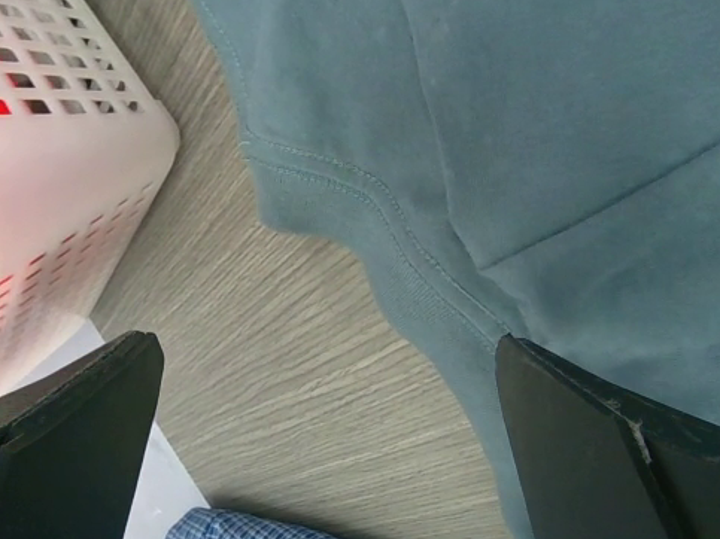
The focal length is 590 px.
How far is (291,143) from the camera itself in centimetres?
20.8

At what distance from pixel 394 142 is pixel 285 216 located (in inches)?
2.17

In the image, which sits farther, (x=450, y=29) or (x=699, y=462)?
(x=450, y=29)

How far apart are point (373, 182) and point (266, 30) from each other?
0.064 m

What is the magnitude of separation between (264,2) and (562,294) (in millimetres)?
134

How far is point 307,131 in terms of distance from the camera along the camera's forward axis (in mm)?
203

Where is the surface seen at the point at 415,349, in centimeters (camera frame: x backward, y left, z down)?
(-21.2, -2.0, 2.9)

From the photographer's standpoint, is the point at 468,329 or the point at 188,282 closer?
the point at 468,329

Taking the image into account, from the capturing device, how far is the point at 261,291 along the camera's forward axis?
252 mm

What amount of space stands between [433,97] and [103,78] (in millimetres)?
129

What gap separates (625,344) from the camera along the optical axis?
6.59 inches

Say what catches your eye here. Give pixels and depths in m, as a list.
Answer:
- bare table [297,407]: 0.268 m

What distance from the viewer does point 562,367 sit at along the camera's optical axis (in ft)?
0.383

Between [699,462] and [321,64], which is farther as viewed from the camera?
[321,64]

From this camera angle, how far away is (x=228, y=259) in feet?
0.848

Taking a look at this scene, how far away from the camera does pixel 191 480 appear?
0.368 m

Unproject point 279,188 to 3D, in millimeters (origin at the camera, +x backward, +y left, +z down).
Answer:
(-217, 30, -30)

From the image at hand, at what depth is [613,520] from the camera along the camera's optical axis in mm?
89
